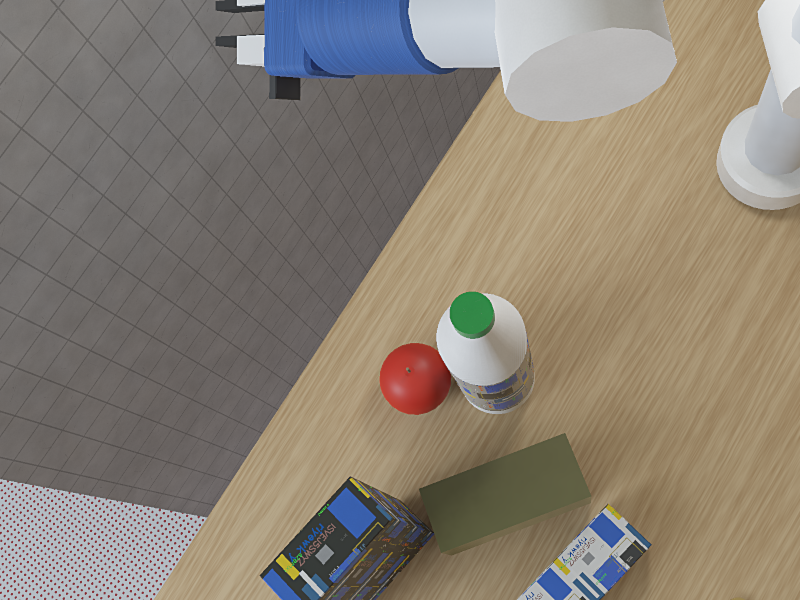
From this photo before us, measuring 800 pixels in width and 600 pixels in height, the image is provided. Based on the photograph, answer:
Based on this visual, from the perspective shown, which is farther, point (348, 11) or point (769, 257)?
point (769, 257)

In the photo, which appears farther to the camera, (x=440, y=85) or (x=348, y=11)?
(x=440, y=85)

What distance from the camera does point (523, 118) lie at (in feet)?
2.899

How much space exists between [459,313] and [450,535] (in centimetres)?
20.0

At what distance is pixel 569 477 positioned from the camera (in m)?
0.718

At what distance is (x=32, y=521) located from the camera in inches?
72.47

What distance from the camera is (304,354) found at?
5.539 feet

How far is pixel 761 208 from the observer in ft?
2.658

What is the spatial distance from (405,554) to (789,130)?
44.7 centimetres

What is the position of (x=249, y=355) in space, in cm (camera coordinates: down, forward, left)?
(9.0, 149.1, 24.3)

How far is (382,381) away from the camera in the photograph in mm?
786

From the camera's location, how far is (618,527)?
724mm

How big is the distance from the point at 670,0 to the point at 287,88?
0.525m

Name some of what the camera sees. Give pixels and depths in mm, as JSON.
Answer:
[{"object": "block", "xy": [505, 495], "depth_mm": 723}, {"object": "box", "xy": [348, 547], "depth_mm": 609}]

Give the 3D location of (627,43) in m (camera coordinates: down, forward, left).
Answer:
(-0.098, 0.353, -0.087)

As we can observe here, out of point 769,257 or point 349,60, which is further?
point 769,257

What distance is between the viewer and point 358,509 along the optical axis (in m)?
0.615

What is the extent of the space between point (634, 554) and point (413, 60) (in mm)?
457
